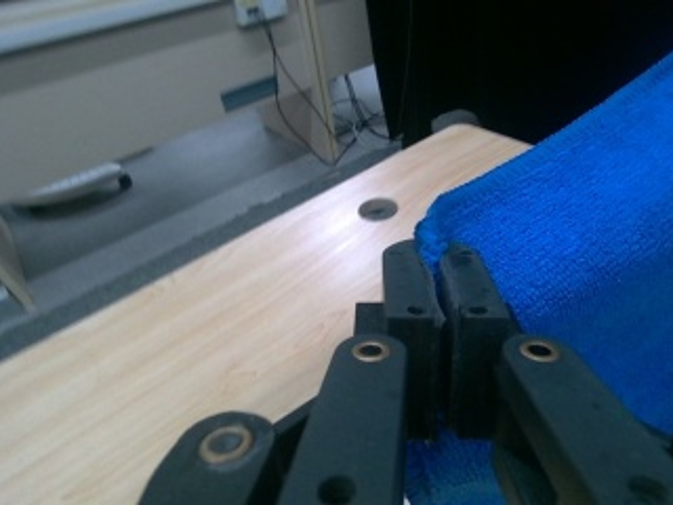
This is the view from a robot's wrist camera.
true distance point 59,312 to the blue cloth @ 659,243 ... 1.57 m.
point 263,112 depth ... 2.10 m.
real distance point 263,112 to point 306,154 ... 0.33 m.
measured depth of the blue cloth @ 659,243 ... 0.11 m.
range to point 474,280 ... 0.09 m.
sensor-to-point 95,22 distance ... 1.23 m.
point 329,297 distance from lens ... 0.46 m.
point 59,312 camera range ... 1.40 m.
